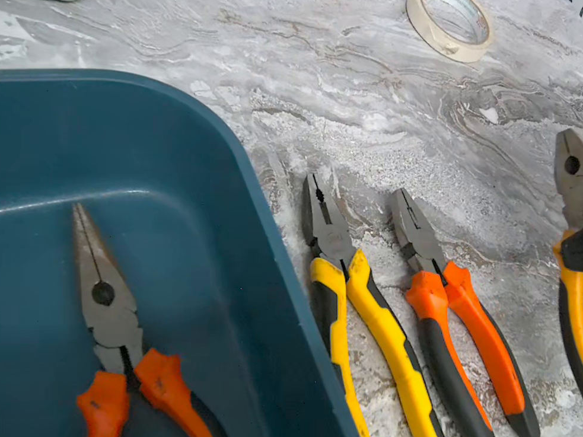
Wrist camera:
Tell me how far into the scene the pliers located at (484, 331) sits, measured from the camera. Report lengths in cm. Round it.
The camera is 22 centimetres from the pliers located at (484, 331).
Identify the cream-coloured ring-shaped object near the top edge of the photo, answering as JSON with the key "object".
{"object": "roll of tape"}
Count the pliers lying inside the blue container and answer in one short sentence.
There is one pair of pliers inside the blue container.
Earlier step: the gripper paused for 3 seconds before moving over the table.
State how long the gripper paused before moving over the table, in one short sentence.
The gripper paused for 3 seconds.
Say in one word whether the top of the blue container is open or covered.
Open
